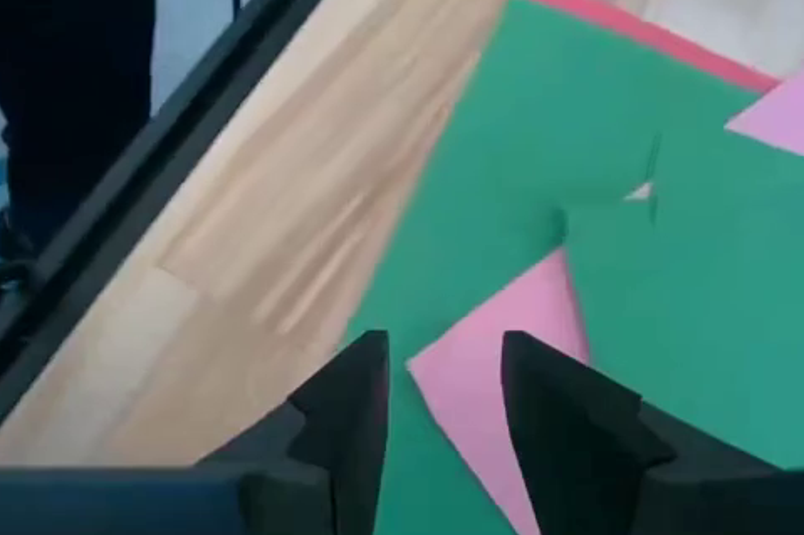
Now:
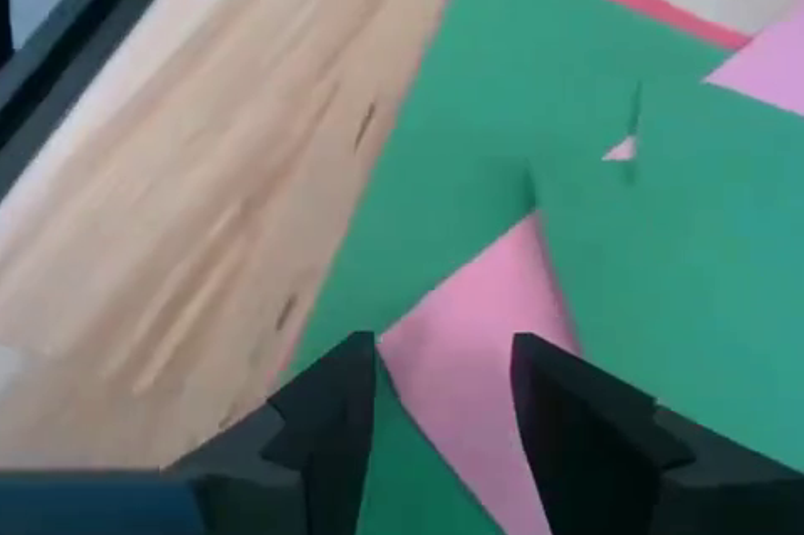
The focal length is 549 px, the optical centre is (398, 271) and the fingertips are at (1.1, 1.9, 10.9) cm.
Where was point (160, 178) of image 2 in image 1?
[300, 172]
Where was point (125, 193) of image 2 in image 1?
[274, 182]
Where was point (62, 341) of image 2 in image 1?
[227, 287]
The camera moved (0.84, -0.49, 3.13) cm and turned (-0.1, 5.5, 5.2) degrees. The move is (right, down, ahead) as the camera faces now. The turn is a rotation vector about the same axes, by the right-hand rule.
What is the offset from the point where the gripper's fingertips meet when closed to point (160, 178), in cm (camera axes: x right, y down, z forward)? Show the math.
Match in image 1: (300, 172)
Lens distortion: small
Corrected for the turn = (300, 172) rotated by (0.1, -5.5, -5.2) degrees = (236, 181)
Parallax in x = 236 - 160 = 76 px
Pixels from centre = 236 - 398 = -162 px
Depth = (focal length * move right - pixels from centre * move ahead) / parallax = (549 * 0.84 - (-162) * 3.13) / 76 = (461.16 - (-507.06)) / 76 = 968.22 / 76 = 12.7 cm
Right of the camera = (x - centre x) * depth / focal length = (160 - 398) * 12.7 / 549 = -5.5 cm
Down from the camera = (y - centre y) * depth / focal length = (178 - 271) * 12.7 / 549 = -2.2 cm
From the fingertips = (right, down, depth) - fingertips = (-5.5, -2.2, 12.7) - (1.1, 1.9, 10.9) = (-6.6, -4.1, 1.8) cm
Between the fingers? no
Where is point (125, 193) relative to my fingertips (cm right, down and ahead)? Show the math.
Match in image 1: (274, 182)
Lens distortion: small
Corrected for the turn = (274, 182) rotated by (0.1, -5.5, -5.2) degrees = (209, 193)
Parallax in x = 209 - 125 = 84 px
Pixels from centre = 209 - 398 = -189 px
Depth = (focal length * move right - pixels from centre * move ahead) / parallax = (549 * 0.84 - (-189) * 3.13) / 84 = (461.16 - (-591.57)) / 84 = 1052.73 / 84 = 12.5 cm
Right of the camera = (x - centre x) * depth / focal length = (125 - 398) * 12.5 / 549 = -6.2 cm
Down from the camera = (y - centre y) * depth / focal length = (193 - 271) * 12.5 / 549 = -1.8 cm
From the fingertips = (right, down, depth) - fingertips = (-6.2, -1.8, 12.5) - (1.1, 1.9, 10.9) = (-7.3, -3.7, 1.6) cm
Between the fingers? no
